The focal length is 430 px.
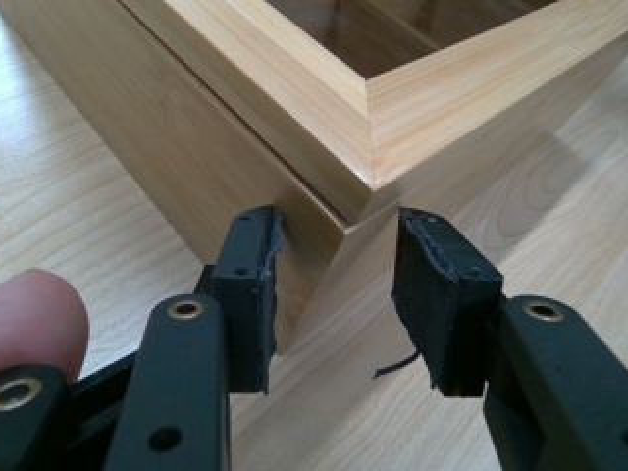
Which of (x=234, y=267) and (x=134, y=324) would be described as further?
(x=134, y=324)

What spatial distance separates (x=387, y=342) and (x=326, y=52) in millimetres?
108

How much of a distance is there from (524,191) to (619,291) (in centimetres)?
6.5

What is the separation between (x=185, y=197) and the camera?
13.9cm

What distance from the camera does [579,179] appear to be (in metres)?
0.255

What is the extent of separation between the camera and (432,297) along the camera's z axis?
7.7 cm

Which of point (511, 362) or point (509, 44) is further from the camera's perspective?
point (509, 44)

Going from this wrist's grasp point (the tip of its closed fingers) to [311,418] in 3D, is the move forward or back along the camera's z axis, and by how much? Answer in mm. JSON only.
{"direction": "forward", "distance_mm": 24}

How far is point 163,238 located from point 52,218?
1.61 inches

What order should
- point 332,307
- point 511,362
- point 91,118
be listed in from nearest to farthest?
point 511,362 → point 332,307 → point 91,118

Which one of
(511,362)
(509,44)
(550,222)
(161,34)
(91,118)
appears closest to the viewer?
(511,362)

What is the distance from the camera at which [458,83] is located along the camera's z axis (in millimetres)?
100

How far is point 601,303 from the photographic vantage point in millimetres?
201

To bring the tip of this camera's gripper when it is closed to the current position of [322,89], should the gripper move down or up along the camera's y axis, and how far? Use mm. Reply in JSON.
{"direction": "up", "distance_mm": 38}

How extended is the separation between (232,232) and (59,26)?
136 millimetres

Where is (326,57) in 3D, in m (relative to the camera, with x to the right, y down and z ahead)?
(0.003, -0.038, 0.092)

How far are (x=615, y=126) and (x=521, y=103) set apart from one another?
252 millimetres

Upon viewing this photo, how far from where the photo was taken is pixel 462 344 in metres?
0.072

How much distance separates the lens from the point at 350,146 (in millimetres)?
83

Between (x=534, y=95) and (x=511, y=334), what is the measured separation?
7.8 centimetres

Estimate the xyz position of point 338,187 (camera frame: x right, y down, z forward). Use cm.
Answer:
(0.5, -0.9, 8.3)

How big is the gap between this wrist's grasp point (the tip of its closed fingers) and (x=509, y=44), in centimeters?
7.9

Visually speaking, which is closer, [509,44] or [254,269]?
[254,269]

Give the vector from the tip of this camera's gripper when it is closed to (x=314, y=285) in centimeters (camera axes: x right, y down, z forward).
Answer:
(-0.4, 0.4, -1.4)

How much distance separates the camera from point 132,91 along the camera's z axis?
0.134 m

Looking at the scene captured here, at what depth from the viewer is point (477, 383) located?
0.245 ft

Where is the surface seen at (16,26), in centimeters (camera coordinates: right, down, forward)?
(-14.3, -10.1, 19.7)
